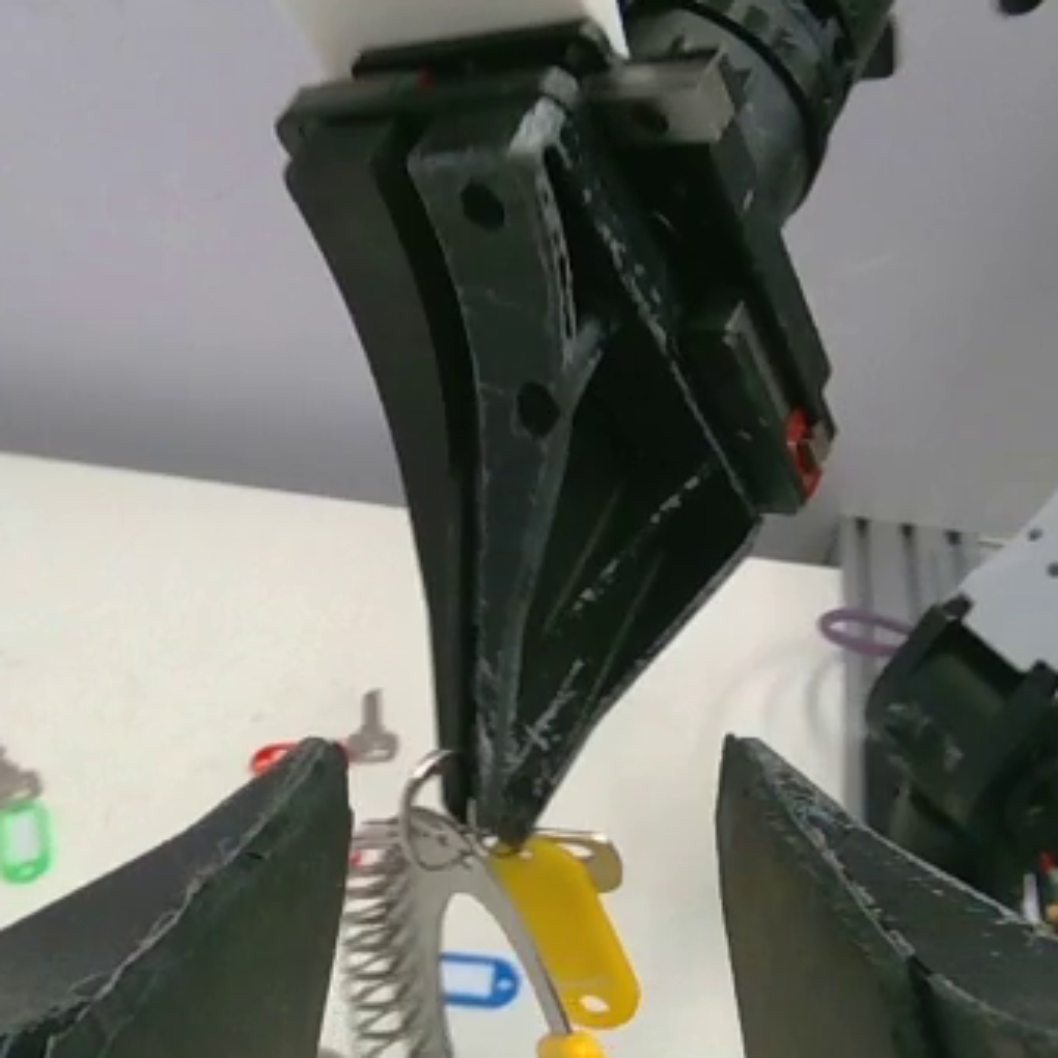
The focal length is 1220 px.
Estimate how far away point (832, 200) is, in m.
0.689
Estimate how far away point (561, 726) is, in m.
0.224
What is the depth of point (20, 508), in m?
0.775
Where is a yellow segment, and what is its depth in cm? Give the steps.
Pixel: (546, 879)
Endpoints: (526, 844), (620, 1024)
Apparent size = √((620 − 526)² + (1024 − 844)²) = 203 px
Real size ≈ 3.6 cm
Depth = focal length × real size / apparent size = 1220 × 3.6 / 203 = 21.6 cm
